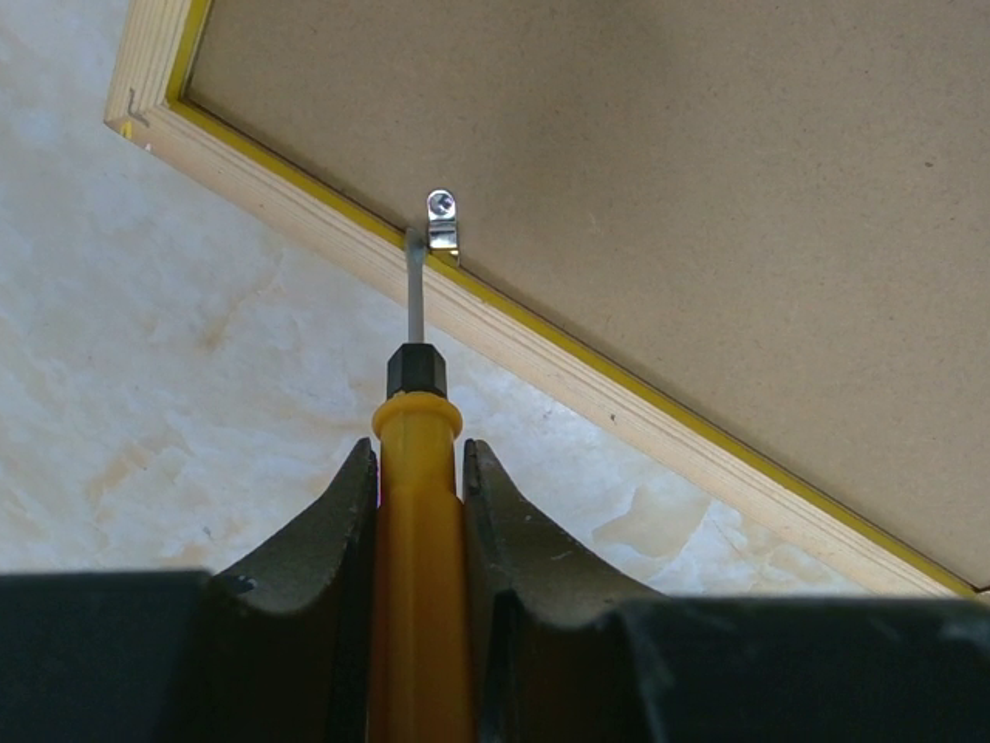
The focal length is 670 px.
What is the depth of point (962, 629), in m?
0.03
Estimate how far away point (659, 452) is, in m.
0.21
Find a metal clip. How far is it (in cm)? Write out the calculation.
Pixel: (441, 205)
Edges: (443, 189), (443, 251)
Span in the image = 251 - 189 = 62 px
Actual span ≈ 1.7 cm
Depth = focal length · actual span / span in the image = 670 · 1.7 / 62 = 18.4 cm
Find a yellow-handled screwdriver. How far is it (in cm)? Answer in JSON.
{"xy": [423, 708], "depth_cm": 9.1}
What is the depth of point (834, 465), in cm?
19.7
